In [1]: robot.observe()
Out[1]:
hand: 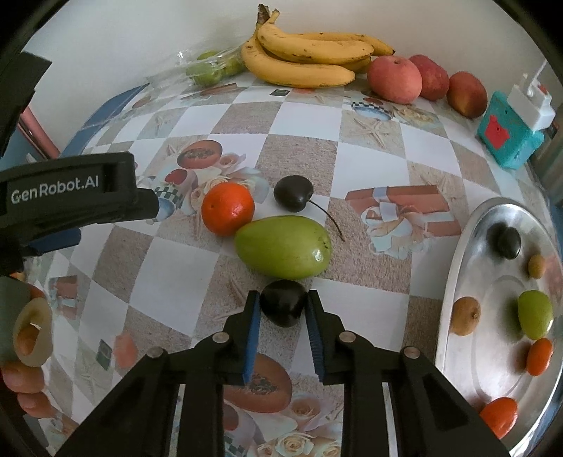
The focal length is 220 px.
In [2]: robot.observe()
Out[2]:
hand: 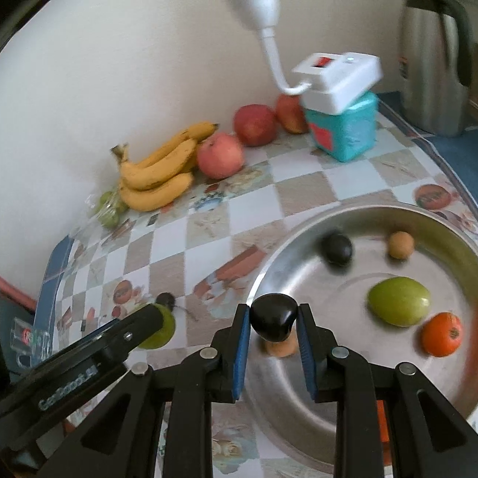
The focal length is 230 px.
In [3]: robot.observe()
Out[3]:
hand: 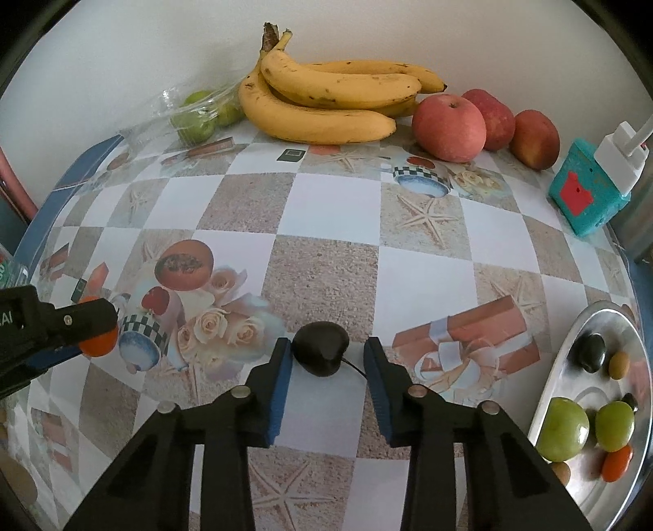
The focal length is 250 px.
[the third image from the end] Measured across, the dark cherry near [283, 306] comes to 2.3 centimeters.
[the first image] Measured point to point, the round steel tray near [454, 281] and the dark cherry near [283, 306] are 9.7 centimeters apart.
